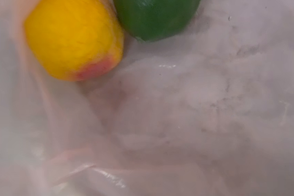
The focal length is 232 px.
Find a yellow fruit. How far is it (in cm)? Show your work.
Pixel: (74, 27)
Opposite edges: (37, 60), (110, 5)
Size in pixels = sqrt((110 - 37)^2 + (60 - 5)^2) = 91 px
Actual size ≈ 5.7 cm
Distance = focal length * actual size / size in pixels = 232 * 5.7 / 91 = 14.5 cm
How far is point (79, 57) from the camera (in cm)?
14.2
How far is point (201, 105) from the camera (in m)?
0.17
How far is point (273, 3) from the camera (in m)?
0.19
